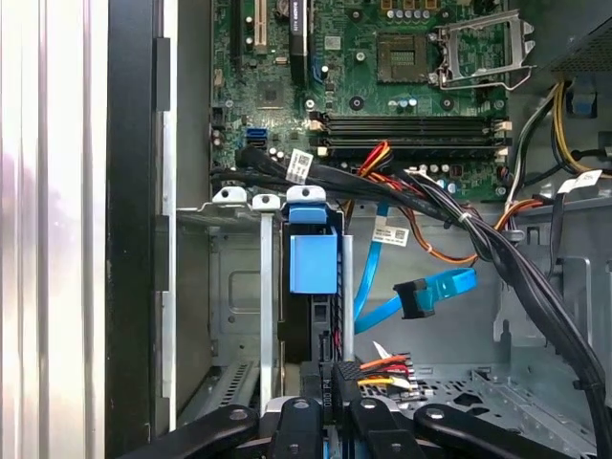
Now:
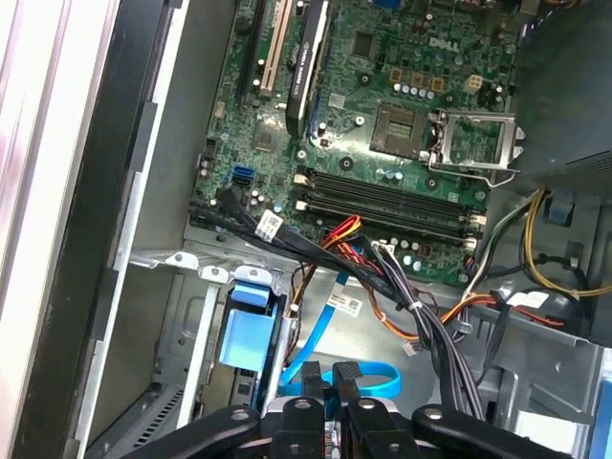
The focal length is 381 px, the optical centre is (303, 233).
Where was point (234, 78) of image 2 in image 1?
[226, 44]
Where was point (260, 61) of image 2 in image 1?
[248, 19]
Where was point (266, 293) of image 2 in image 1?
[322, 209]
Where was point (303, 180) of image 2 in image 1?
[319, 125]
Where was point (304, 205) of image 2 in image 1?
[326, 149]
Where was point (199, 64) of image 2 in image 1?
[191, 25]
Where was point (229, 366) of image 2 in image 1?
[302, 295]
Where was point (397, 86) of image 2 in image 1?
[390, 13]
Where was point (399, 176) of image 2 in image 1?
[413, 102]
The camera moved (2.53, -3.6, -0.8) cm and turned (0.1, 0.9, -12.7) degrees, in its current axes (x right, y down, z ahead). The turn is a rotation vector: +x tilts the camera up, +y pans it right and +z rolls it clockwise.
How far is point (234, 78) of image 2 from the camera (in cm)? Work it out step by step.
Same point in image 1: (226, 44)
Lens distortion: small
With the camera's turn undone = (226, 44) rotated by (-0.1, -0.9, 12.7) degrees = (263, 31)
Parallax in y = 31 − 78 = -47 px
Pixels from centre = 31 − 233 = -202 px
Depth = (focal length × move down − pixels from centre × move ahead) / parallax = (381 × (-3.6) − (-202) × (-0.8)) / (-47) = (-1371.6 − 161.6) / (-47) = -1533.2 / (-47) = 32.6 cm
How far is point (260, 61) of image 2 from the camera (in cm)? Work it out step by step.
Same point in image 1: (248, 19)
Lens distortion: small
With the camera's turn undone = (248, 19) rotated by (-0.1, -0.9, 12.7) degrees = (290, 12)
Parallax in y = 12 − 61 = -49 px
Pixels from centre = 12 − 233 = -221 px
Depth = (focal length × move down − pixels from centre × move ahead) / parallax = (381 × (-3.6) − (-221) × (-0.8)) / (-49) = (-1371.6 − 176.8) / (-49) = -1548.4 / (-49) = 31.6 cm
